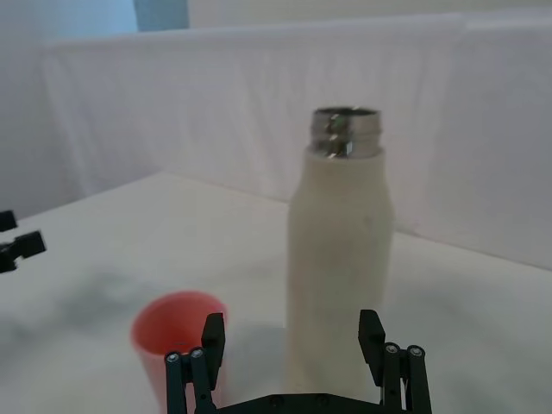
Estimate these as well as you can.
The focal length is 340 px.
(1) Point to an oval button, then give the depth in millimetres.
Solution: There isn't an oval button in this view.
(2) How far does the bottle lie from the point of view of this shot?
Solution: about 203 millimeters
